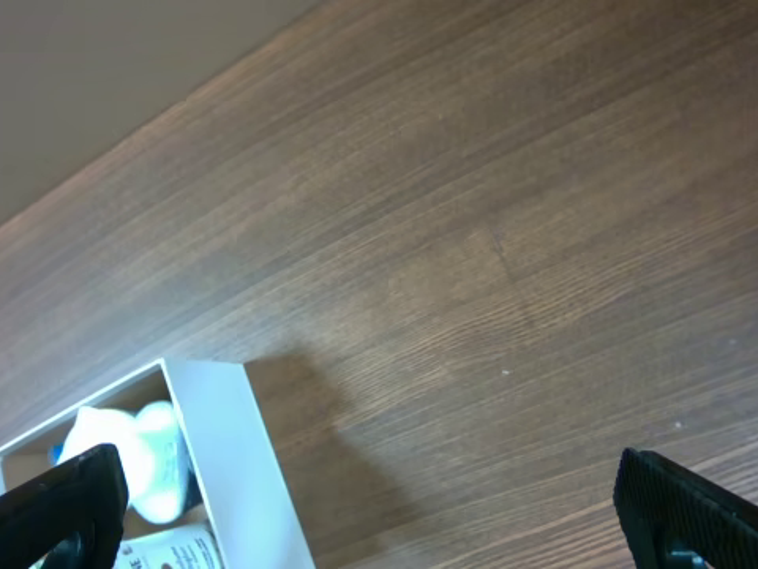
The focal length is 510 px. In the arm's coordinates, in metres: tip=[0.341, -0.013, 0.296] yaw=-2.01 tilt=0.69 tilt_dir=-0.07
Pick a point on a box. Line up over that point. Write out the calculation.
Box: at (247, 508)
Going straight down, the gripper lands at: (503, 413)
Gap right in the picture ≈ -0.177 m
Gap up in the picture ≈ -0.068 m
Picture right, in the arm's axes = (cos(yaw), sin(yaw)) = (cos(-2.01), sin(-2.01)) = (-0.425, -0.905)
Picture up, in the arm's axes = (-sin(yaw), cos(yaw)) = (0.905, -0.425)
Move = gap right × picture right + gap up × picture up = -0.177 × (-0.425, -0.905) + (-0.068) × (0.905, -0.425) = (0.014, 0.189) m
Target = tip + move = (0.341, -0.013) + (0.014, 0.189) = (0.355, 0.176) m
Distance to move = √(0.014² + 0.189²) = 0.190 m
Lined up before moving (within 0.02 m)? 0.190 ≥ 0.02, so no
